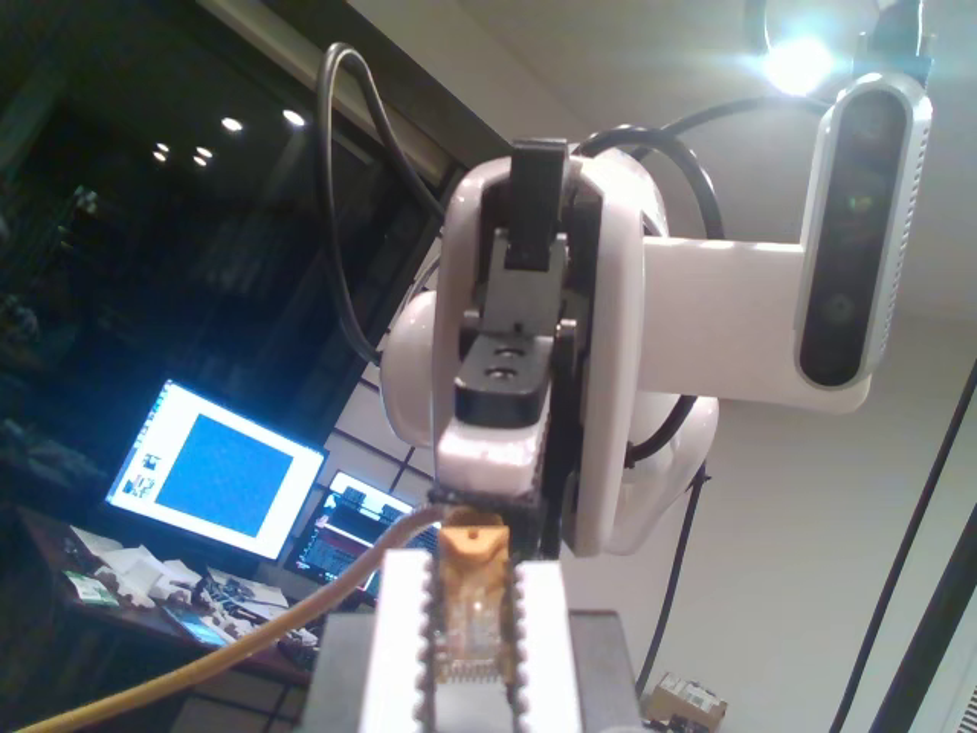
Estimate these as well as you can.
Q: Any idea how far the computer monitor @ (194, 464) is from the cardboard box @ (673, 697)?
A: 63.4 in
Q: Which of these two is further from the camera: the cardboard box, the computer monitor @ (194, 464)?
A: the cardboard box
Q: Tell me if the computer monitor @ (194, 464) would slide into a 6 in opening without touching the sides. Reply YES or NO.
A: NO
